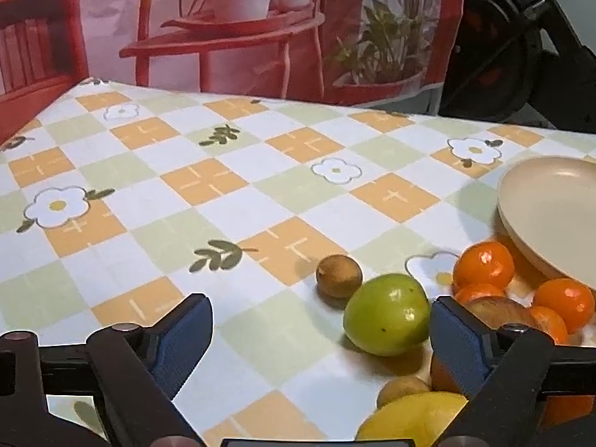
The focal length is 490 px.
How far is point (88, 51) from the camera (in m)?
0.73
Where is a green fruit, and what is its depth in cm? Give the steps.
Position in the image: (388, 312)
Endpoints: (347, 336), (426, 296)
Span in pixels = √((426 - 347)² + (336 - 296)²) = 89 px
True span ≈ 4.7 cm
Distance = focal length · true span / span in pixels = 490 · 4.7 / 89 = 25.9 cm
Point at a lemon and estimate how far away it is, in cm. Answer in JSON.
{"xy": [421, 418], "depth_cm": 18.2}
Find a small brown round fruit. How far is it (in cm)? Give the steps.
Position in the image: (337, 276)
Endpoints: (339, 255), (339, 300)
Span in pixels = 300 - 255 = 45 px
True span ≈ 2.8 cm
Distance = focal length · true span / span in pixels = 490 · 2.8 / 45 = 30.5 cm
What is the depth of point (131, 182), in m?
0.40
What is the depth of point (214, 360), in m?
0.26
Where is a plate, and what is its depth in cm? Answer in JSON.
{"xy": [582, 220], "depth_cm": 38.7}
